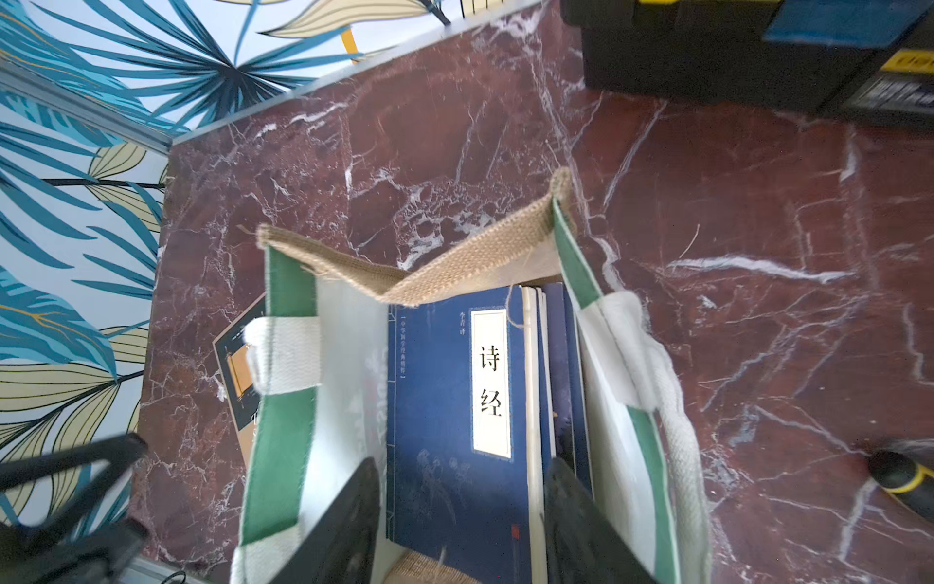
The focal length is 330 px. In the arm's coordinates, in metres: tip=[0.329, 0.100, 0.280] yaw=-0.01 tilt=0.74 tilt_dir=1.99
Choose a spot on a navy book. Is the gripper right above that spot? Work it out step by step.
Navy book: pixel (455, 424)
Going straight down, the gripper lands at: (530, 410)
Offset right in the image ≈ -0.057 m
Offset up in the image ≈ -0.015 m
Image right, in the arm's axes = (cos(yaw), sin(yaw)) = (cos(-0.01), sin(-0.01)) = (1.000, -0.010)
Image up, in the arm's axes = (-sin(yaw), cos(yaw)) = (0.010, 1.000)
Move = offset right * image right + offset up * image up = -0.057 * (1.000, -0.010) + (-0.015) * (0.010, 1.000) = (-0.057, -0.014) m
Goal = tip + move = (0.329, 0.100) + (-0.057, -0.014) = (0.272, 0.086) m
Distance to move = sqrt((-0.057)^2 + (-0.014)^2) = 0.059 m
Lined up (within 0.02 m)? 0.059 >= 0.02, so no
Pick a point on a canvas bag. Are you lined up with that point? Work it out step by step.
Canvas bag: pixel (319, 378)
Going straight down, the gripper lands at: (530, 410)
Offset right in the image ≈ -0.115 m
Offset up in the image ≈ 0.019 m
Image right, in the arm's axes = (cos(yaw), sin(yaw)) = (cos(-0.01), sin(-0.01)) = (1.000, -0.010)
Image up, in the arm's axes = (-sin(yaw), cos(yaw)) = (0.010, 1.000)
Move = offset right * image right + offset up * image up = -0.115 * (1.000, -0.010) + 0.019 * (0.010, 1.000) = (-0.115, 0.020) m
Goal = tip + move = (0.329, 0.100) + (-0.115, 0.020) = (0.214, 0.120) m
Distance to move = sqrt((-0.115)^2 + 0.020^2) = 0.117 m
Lined up (within 0.02 m)? 0.117 >= 0.02, so no
